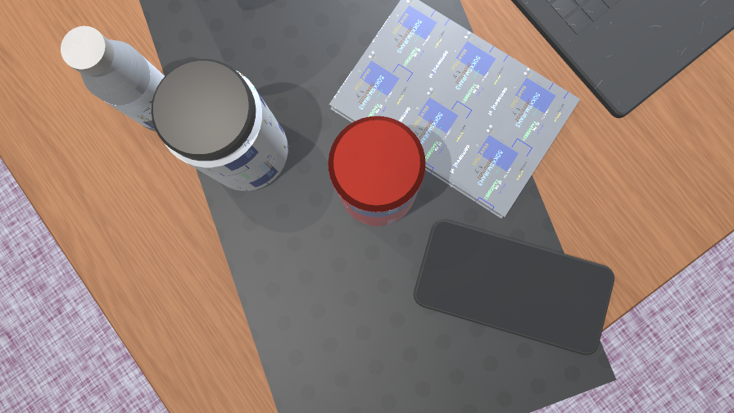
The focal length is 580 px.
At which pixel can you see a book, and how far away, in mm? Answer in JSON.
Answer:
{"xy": [458, 103], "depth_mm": 500}

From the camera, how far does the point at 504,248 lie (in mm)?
491

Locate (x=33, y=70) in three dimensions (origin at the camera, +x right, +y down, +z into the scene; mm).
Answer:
(-306, -125, 530)

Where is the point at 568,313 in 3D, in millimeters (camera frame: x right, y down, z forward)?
(169, 89, 483)

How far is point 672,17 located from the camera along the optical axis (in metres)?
0.508

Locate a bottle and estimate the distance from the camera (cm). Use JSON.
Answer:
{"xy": [113, 72], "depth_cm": 40.3}

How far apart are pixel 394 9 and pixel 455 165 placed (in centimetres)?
15.0

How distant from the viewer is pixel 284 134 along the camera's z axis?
1.649ft

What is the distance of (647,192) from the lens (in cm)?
50.2

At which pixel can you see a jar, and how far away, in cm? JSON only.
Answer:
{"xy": [219, 124], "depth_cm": 37.8}

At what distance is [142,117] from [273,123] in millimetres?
116

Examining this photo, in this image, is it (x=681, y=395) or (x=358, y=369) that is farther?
(x=681, y=395)

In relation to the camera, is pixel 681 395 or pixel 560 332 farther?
pixel 681 395

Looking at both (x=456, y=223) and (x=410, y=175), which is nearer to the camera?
(x=410, y=175)

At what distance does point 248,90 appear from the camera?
1.253 feet

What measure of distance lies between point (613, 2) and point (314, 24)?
26.6 centimetres

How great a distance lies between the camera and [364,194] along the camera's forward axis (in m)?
0.384

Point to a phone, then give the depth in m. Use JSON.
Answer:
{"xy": [514, 287], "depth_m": 0.487}

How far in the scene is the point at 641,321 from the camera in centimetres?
115.1

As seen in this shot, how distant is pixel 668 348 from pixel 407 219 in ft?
2.927

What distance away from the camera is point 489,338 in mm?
490
